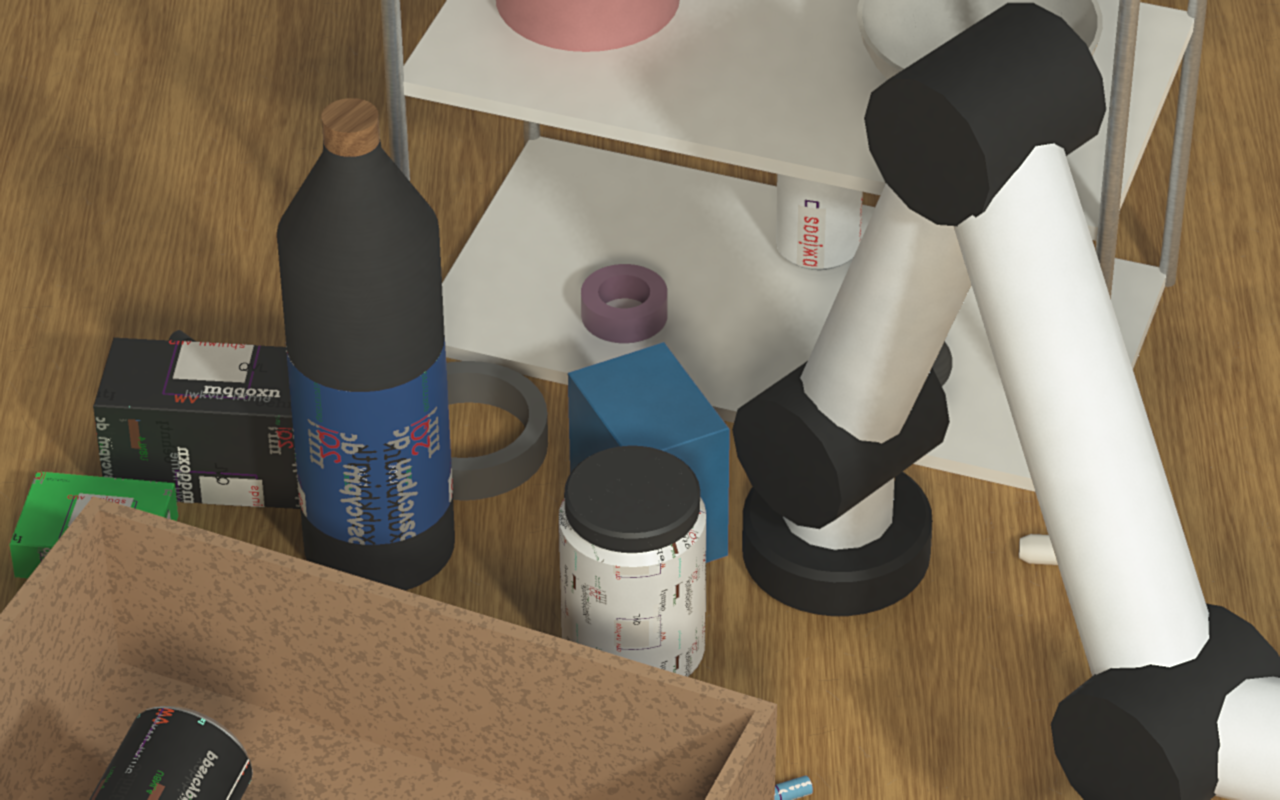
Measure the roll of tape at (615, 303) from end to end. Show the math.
Physical span ≈ 5.3 cm
Opposite edges: (581, 303), (667, 303)
Span in pixels = 667 - 581 = 86 px
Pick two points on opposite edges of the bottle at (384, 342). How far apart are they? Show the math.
Physical span ≈ 8.6 cm
Opposite edges: (287, 351), (444, 338)
Span in pixels = √((444 - 287)² + (351 - 338)²) = 158 px
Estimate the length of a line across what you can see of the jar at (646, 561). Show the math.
Physical span ≈ 7.9 cm
Opposite edges: (560, 561), (705, 561)
Span in pixels = 705 - 560 = 145 px
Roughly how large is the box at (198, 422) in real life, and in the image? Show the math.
Physical span ≈ 11.5 cm
Opposite edges: (94, 417), (292, 428)
Span in pixels = √((292 - 94)² + (428 - 417)²) = 198 px
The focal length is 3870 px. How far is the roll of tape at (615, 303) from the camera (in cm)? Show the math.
Depth = focal length · physical span / span in pixels = 3870 · 5.3 / 86 = 238.5 cm
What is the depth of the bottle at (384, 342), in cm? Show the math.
Depth = focal length · physical span / span in pixels = 3870 · 8.6 / 158 = 210.6 cm
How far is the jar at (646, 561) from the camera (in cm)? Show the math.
Depth = focal length · physical span / span in pixels = 3870 · 7.9 / 145 = 210.8 cm
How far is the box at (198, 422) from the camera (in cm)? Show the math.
Depth = focal length · physical span / span in pixels = 3870 · 11.5 / 198 = 224.8 cm
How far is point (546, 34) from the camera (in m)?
2.260
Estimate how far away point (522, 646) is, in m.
2.025
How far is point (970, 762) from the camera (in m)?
2.117
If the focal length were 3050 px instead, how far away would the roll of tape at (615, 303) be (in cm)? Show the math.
Depth = focal length · physical span / span in pixels = 3050 · 5.3 / 86 = 188.0 cm
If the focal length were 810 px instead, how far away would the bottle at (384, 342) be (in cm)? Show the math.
Depth = focal length · physical span / span in pixels = 810 · 8.6 / 158 = 44.1 cm
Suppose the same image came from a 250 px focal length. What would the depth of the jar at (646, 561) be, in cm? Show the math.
Depth = focal length · physical span / span in pixels = 250 · 7.9 / 145 = 13.6 cm
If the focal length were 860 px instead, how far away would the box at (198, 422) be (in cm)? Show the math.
Depth = focal length · physical span / span in pixels = 860 · 11.5 / 198 = 49.9 cm
